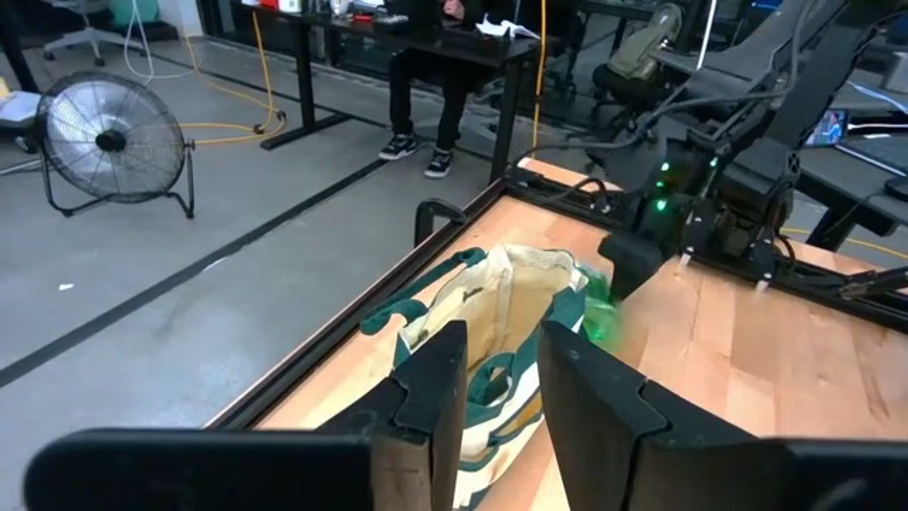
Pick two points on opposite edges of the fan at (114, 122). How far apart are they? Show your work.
Real size ≈ 53.9 cm
Edges: (114, 202), (115, 77)
Size in the image = √((115 - 114)² + (202 - 77)²) = 125 px
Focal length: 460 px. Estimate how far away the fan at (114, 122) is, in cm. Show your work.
Distance from the camera = focal length × real size / size in the image = 460 × 53.9 / 125 = 198.4 cm
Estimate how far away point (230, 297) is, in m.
1.771
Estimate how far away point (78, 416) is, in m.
1.309
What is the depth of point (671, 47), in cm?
135.9
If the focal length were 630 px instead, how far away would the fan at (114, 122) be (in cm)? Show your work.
Distance from the camera = focal length × real size / size in the image = 630 × 53.9 / 125 = 271.7 cm
